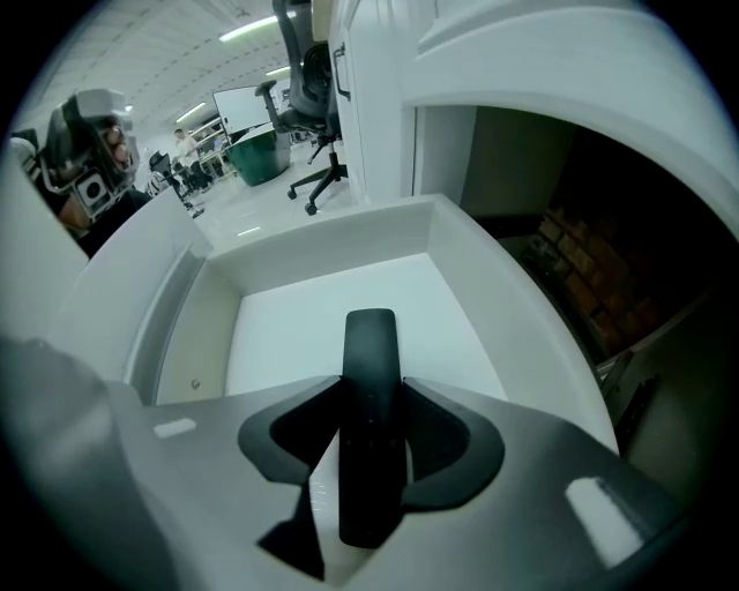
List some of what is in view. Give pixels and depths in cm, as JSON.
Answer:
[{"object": "open drawer", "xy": [348, 237], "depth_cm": 14.7}]

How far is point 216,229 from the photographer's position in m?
1.161

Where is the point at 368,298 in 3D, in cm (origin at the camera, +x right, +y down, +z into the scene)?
(-0.2, 0.5, 15.1)

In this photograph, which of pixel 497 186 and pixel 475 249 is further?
pixel 497 186

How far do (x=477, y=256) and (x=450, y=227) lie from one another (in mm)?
35

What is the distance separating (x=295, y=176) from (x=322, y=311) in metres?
2.076

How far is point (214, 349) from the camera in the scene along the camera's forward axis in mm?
113

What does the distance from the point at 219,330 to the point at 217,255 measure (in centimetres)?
6.7

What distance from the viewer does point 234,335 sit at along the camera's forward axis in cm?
13.8

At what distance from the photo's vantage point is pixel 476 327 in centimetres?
12.0

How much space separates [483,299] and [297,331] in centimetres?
14.4

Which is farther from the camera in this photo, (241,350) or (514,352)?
(241,350)

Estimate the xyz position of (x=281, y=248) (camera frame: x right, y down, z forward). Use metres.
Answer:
(-0.077, -0.038, 0.138)

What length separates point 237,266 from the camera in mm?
138

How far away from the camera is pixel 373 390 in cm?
10.1

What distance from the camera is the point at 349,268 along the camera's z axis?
0.173 metres

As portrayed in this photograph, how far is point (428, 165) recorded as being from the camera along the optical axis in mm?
134

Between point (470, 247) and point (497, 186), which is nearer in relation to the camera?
point (470, 247)
